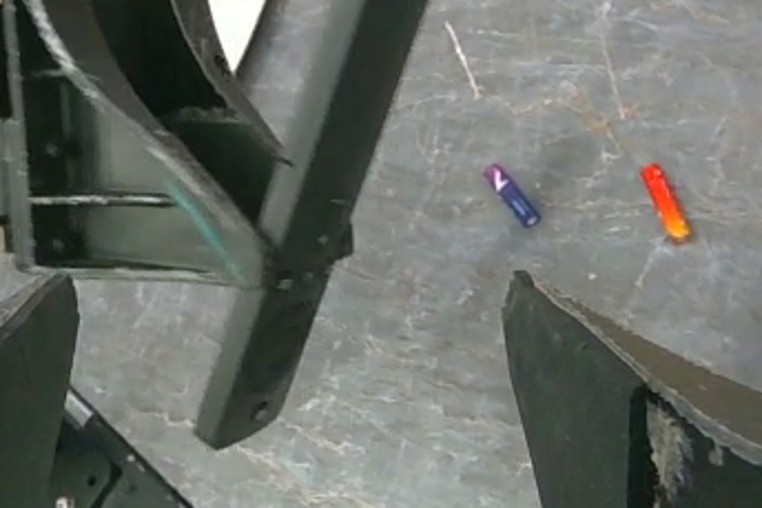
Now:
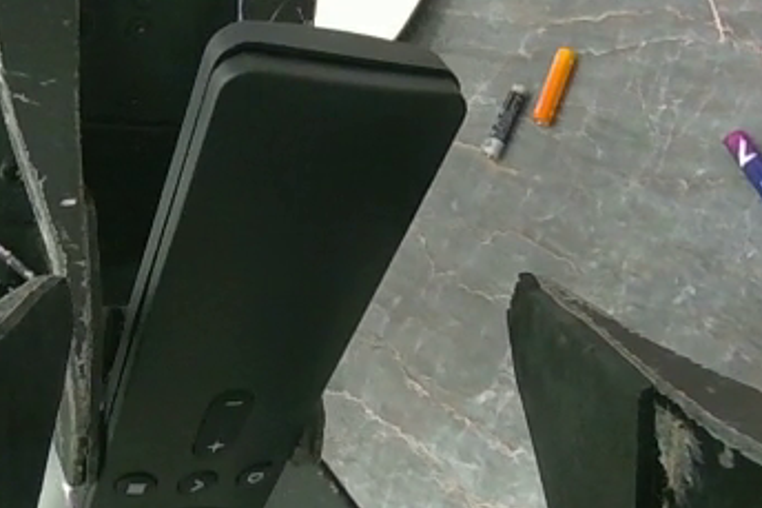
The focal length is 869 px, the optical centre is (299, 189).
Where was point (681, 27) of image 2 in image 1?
[445, 88]
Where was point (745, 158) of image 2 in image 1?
[500, 184]
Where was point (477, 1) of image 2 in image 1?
[280, 76]
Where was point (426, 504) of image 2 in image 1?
[267, 505]
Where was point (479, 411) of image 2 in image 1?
[307, 417]
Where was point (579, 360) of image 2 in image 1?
on the gripper
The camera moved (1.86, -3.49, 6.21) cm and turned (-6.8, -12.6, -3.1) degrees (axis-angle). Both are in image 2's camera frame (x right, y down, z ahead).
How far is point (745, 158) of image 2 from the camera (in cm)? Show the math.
Match in image 1: (500, 184)
Lens distortion: small
Without the rotation = (500, 184) rotated by (6.8, 12.6, 3.1) degrees = (721, 93)
Shift in y = 93 - 158 = -65 px
Pixels from centre = 93 - 189 = -96 px
Depth = (focal length * move down - pixels from centre * move ahead) / shift = (869 * (-3.49) - (-96) * 6.21) / (-65) = (-3032.81 - (-596.16)) / (-65) = -2436.65 / (-65) = 37.5 cm
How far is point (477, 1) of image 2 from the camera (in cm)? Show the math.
Match in image 1: (280, 76)
Lens distortion: small
Without the rotation = (280, 76) rotated by (6.8, 12.6, 3.1) degrees = (485, -30)
Shift in y = -30 - 1 = -31 px
Pixels from centre = -30 - 189 = -219 px
Depth = (focal length * move down - pixels from centre * move ahead) / shift = (869 * (-3.49) - (-219) * 6.21) / (-31) = (-3032.81 - (-1359.99)) / (-31) = -1672.82 / (-31) = 54.0 cm
